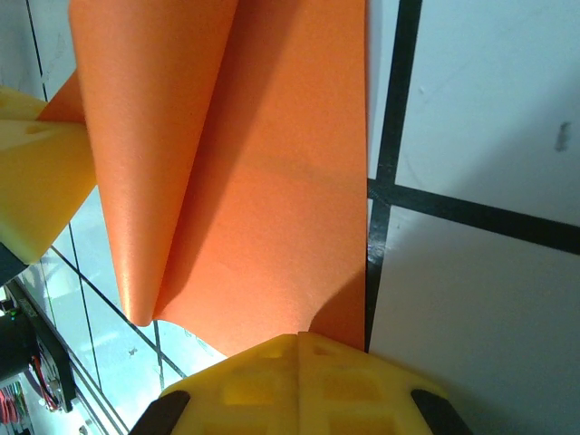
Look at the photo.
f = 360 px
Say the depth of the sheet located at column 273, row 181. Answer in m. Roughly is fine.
0.09
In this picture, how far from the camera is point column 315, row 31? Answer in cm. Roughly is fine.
7
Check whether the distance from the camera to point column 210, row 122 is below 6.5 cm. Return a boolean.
false
